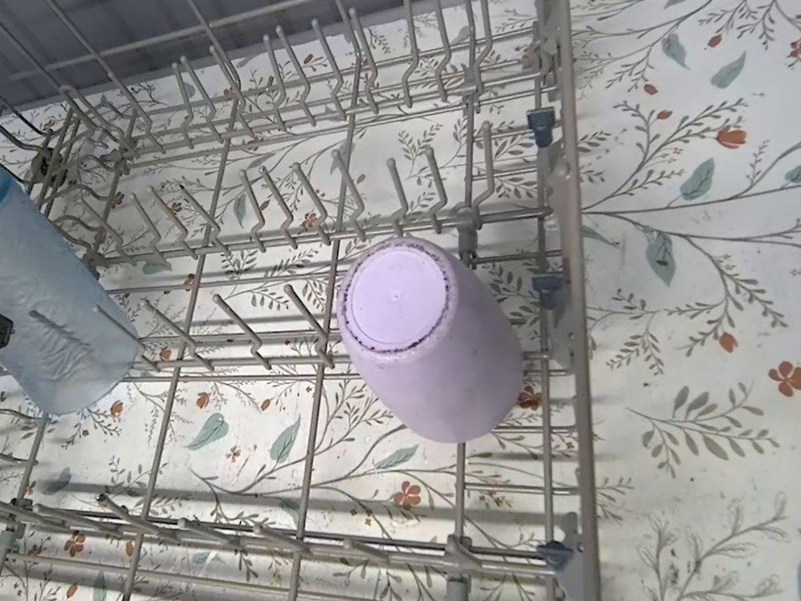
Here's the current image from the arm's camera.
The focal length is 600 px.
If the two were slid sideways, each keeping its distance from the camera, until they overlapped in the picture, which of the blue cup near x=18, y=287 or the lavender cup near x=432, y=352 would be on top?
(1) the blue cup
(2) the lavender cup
(2)
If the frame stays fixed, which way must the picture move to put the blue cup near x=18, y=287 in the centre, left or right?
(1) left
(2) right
(2)
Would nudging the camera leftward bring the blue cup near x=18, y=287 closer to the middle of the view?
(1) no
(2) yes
(2)
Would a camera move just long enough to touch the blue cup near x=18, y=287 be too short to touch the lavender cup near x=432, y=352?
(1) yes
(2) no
(2)
